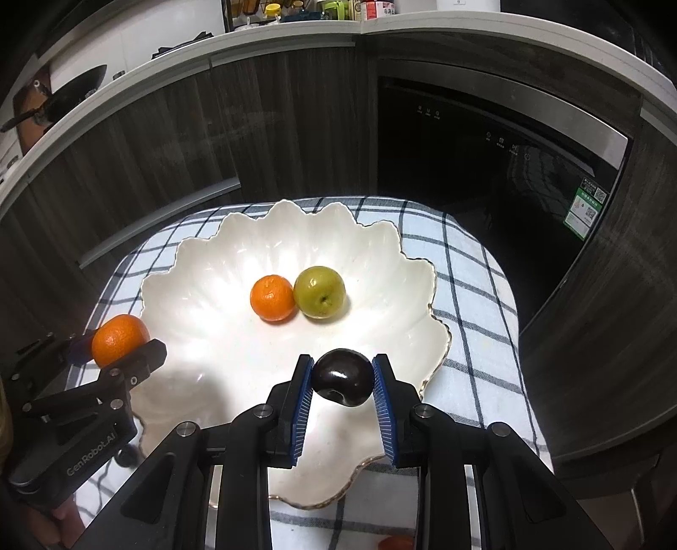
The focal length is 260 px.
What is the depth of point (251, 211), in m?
0.386
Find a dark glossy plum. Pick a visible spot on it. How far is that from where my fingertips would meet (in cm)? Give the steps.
Where the fingertips would meet: at (344, 363), depth ≈ 12.9 cm
Dark glossy plum: at (342, 377), depth ≈ 10.6 cm
Ahead = object depth − fingertip depth = 10.6 − 12.9 = -2.3 cm
Right of the fingertips ≈ -0.1 cm
Down from the fingertips ≈ 0.0 cm
Distance = √(ahead² + right² + down²) = √((-2.3)² + (-0.1)² + 0.0²) = 2.3 cm
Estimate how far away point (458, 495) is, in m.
0.040
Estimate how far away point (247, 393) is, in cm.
20.4
